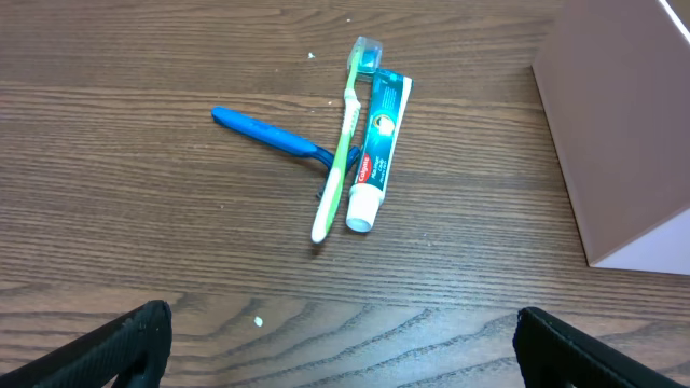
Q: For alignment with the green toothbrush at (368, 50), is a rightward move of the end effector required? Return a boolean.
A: True
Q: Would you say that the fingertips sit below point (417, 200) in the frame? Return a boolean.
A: True
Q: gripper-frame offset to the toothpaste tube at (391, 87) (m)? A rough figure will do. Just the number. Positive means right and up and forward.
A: (0.03, 0.03, 0.20)
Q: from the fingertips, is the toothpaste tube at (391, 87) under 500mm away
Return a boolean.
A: True
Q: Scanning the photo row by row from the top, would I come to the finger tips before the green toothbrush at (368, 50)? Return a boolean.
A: False
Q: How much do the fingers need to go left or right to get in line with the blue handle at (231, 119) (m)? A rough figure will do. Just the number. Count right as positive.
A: -0.08
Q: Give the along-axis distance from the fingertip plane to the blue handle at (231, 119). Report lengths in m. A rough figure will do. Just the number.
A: 0.18
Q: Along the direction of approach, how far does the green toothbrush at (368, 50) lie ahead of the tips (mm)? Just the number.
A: 245
